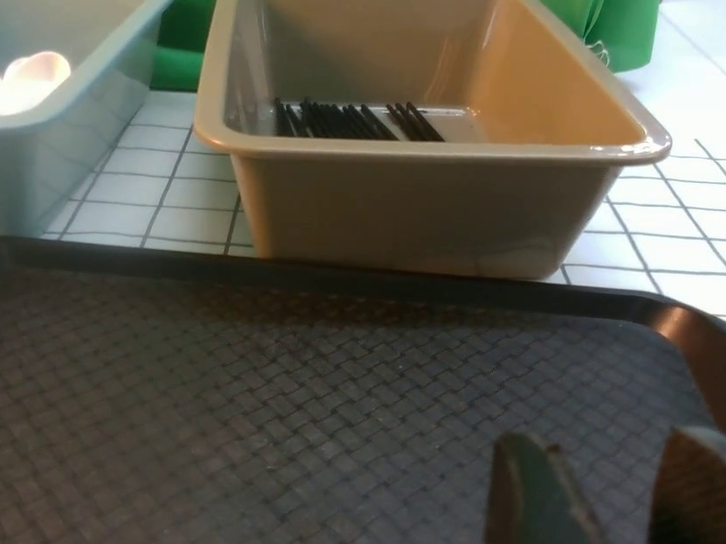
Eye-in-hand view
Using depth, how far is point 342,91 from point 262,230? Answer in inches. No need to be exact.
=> Around 11 inches, point to point.
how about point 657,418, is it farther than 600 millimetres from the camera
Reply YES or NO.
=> NO
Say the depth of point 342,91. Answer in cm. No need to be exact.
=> It's roughly 64 centimetres from the lens.
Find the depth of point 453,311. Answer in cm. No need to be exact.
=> I'd say 41 centimetres.
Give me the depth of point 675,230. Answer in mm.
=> About 510 millimetres from the camera.
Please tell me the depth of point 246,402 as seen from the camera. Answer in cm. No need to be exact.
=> It's 34 centimetres away.
